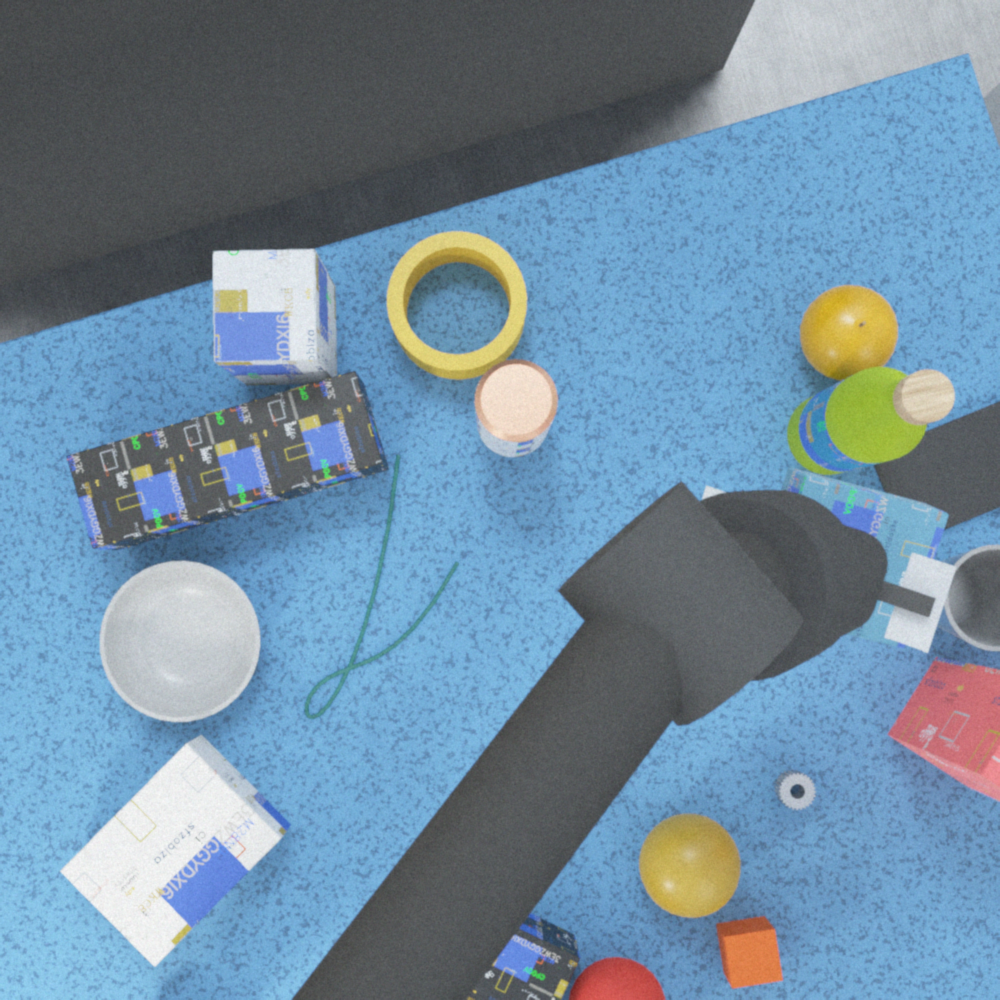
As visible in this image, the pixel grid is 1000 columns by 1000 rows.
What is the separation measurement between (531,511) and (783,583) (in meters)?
0.515

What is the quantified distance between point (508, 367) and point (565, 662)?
46.0 centimetres

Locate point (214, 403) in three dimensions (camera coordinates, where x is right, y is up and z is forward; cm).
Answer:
(-20.9, 7.1, 100.1)

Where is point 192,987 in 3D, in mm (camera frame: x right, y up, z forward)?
(-221, -350, 981)

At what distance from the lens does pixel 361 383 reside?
0.966 m

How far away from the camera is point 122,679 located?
0.966 m

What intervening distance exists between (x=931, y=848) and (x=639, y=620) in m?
0.661

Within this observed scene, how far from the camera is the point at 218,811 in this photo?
93.8 cm

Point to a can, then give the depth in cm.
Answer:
(515, 407), 86.8 cm

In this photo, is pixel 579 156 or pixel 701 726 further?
pixel 579 156

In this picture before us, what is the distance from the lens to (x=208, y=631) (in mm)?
989

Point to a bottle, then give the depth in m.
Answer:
(867, 419), 0.834 m

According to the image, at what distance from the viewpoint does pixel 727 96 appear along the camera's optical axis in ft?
5.651

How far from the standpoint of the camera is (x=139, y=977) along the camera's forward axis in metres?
0.982

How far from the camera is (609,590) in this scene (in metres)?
0.426

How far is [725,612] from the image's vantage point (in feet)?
1.384

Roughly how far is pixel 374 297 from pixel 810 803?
1.582 ft

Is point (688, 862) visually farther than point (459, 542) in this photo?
No

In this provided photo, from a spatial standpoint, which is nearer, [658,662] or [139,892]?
[658,662]
